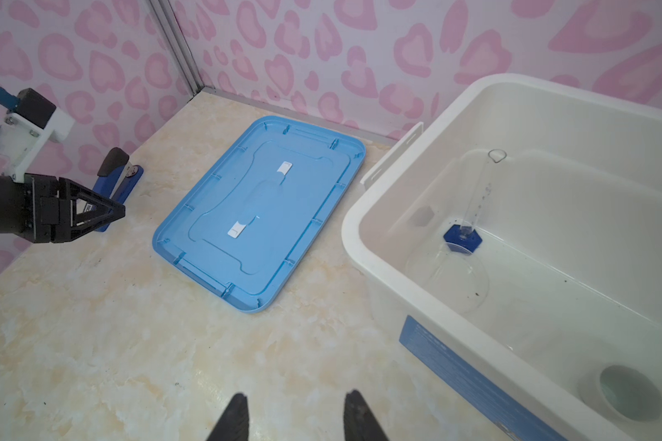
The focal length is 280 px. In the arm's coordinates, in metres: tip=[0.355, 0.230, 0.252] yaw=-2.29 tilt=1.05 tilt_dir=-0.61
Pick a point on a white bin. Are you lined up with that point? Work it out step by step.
White bin: at (350, 217)
Going straight down, the gripper lands at: (337, 430)
Offset right in the picture ≈ 0.033 m
Offset up in the picture ≈ 0.126 m
Picture right, in the arm's axes = (cos(yaw), sin(yaw)) = (cos(-2.29), sin(-2.29)) = (-0.659, -0.752)
Picture up, in the arm's axes = (-sin(yaw), cos(yaw)) = (0.752, -0.659)
Move = offset right × picture right + offset up × picture up = 0.033 × (-0.659, -0.752) + 0.126 × (0.752, -0.659) = (0.073, -0.108) m
New position = tip + move = (0.355, 0.230) + (0.073, -0.108) = (0.428, 0.122) m
Length of the move = √(0.073² + (-0.108)²) = 0.130 m
Lined up (within 0.02 m)? 0.130 ≥ 0.02, so no
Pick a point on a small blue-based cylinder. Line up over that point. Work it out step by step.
Small blue-based cylinder: at (457, 236)
Going straight down, the gripper lands at: (337, 430)
Offset right in the picture ≈ 0.177 m
Offset up in the picture ≈ 0.200 m
Picture right, in the arm's axes = (cos(yaw), sin(yaw)) = (cos(-2.29), sin(-2.29)) = (-0.659, -0.752)
Picture up, in the arm's axes = (-sin(yaw), cos(yaw)) = (0.752, -0.659)
Move = offset right × picture right + offset up × picture up = 0.177 × (-0.659, -0.752) + 0.200 × (0.752, -0.659) = (0.034, -0.265) m
New position = tip + move = (0.355, 0.230) + (0.034, -0.265) = (0.389, -0.035) m
Length of the move = √(0.034² + (-0.265)²) = 0.267 m
Lined up before moving (within 0.02 m)? 0.267 ≥ 0.02, so no
